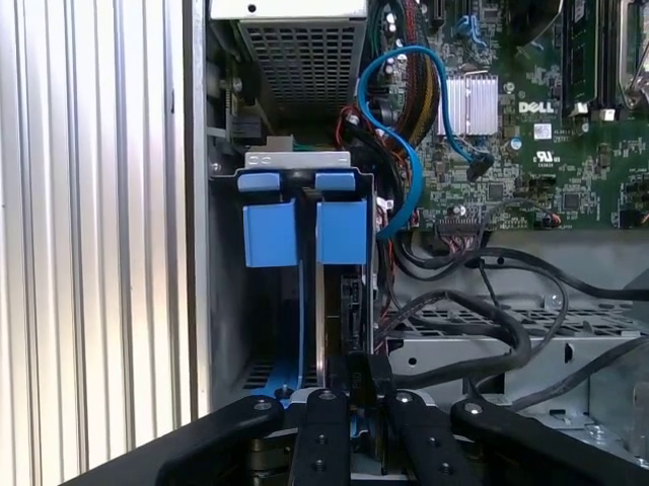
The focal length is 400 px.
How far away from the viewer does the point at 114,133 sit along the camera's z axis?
327 mm

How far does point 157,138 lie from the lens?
0.33 m

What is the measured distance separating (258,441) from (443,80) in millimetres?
190

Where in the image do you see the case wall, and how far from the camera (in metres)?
(199, 204), 0.158 metres

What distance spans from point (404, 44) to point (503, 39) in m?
0.11

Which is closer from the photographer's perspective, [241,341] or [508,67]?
[241,341]

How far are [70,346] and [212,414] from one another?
29.9 centimetres

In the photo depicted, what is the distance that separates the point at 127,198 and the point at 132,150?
4.0 cm

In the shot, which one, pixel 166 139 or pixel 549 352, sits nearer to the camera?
pixel 549 352

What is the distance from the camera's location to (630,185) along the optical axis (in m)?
0.30

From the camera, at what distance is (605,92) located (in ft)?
0.93

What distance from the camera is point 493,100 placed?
293mm

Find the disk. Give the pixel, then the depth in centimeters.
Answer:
(342, 303), 17.4 centimeters

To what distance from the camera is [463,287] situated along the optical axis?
12.44 inches

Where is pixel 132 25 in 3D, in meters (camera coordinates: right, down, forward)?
(-0.158, -0.182, 0.324)

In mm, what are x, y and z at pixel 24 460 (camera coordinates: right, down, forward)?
(-255, 180, 336)

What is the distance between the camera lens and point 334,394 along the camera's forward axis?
0.12m

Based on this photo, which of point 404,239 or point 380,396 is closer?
point 380,396

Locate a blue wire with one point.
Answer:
(416,173)

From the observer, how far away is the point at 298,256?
0.18 m
